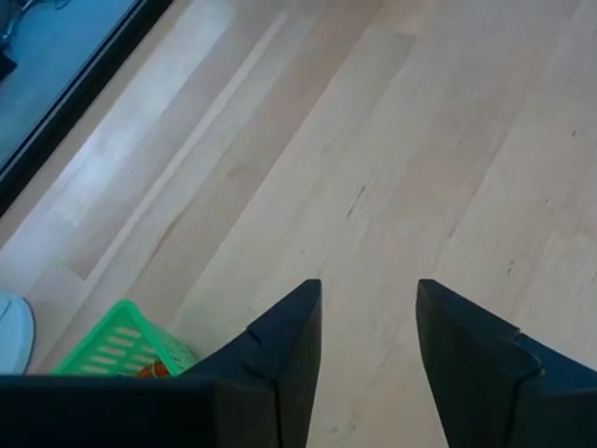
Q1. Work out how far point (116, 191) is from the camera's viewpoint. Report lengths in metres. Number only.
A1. 0.359

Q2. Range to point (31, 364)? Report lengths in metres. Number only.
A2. 0.318

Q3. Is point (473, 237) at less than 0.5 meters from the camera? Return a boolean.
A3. true

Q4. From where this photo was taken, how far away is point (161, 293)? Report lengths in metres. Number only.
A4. 0.297

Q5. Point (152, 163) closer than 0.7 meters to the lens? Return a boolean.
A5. true

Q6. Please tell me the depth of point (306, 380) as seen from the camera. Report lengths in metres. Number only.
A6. 0.080

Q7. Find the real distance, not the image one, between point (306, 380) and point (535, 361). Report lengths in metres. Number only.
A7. 0.042

